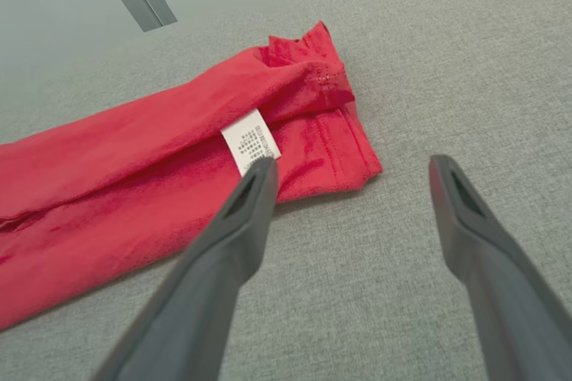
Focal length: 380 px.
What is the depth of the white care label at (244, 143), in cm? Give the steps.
Actual span ≈ 2.5 cm
Opposite edges: (230, 150), (269, 132)
Apparent span = √((269 - 230)² + (150 - 132)²) = 43 px
Depth = focal length · actual span / apparent span = 380 · 2.5 / 43 = 22.1 cm
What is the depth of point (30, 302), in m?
0.197
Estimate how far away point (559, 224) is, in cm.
17.0
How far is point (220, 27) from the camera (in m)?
0.387
